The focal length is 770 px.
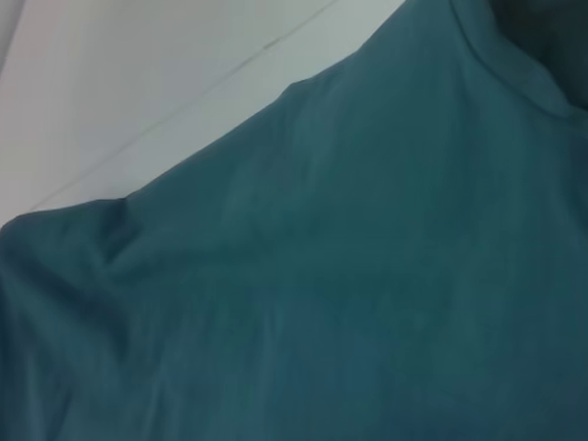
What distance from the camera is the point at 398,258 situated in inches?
12.45

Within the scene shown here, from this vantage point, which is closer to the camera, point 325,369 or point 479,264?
point 479,264

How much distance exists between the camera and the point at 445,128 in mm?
326

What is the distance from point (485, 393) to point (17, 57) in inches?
35.34

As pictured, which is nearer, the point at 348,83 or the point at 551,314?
the point at 551,314

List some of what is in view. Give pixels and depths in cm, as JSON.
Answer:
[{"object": "shirt", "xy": [337, 315], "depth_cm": 33.1}]

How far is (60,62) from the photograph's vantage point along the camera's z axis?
845 millimetres

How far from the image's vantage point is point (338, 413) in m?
0.307

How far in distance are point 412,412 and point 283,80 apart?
0.239 m

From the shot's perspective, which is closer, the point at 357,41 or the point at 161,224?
the point at 357,41

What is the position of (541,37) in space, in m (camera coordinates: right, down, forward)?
(0.094, -0.069, 0.287)

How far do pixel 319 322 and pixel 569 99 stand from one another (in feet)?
0.461

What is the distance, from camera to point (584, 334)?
0.234 metres

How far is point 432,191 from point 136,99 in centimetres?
37.1

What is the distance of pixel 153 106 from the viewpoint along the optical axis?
59.6 cm

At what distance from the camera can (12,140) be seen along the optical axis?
0.871 m

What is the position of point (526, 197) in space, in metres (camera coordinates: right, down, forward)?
(0.084, -0.008, 0.275)

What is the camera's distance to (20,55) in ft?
3.250
